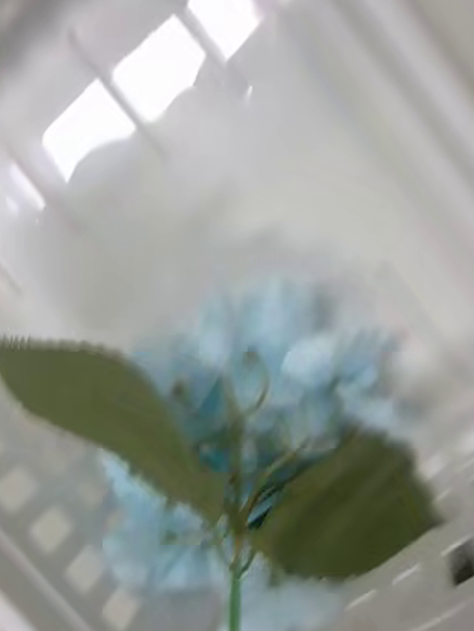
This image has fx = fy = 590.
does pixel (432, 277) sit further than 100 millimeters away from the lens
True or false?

true

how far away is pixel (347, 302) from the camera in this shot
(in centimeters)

around 29.2 centimeters

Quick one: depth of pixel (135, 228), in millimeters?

around 305 millimeters

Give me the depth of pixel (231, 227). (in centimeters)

around 29.6 centimeters

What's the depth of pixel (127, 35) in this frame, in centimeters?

around 28.8 centimeters

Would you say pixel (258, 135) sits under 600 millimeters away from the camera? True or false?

true

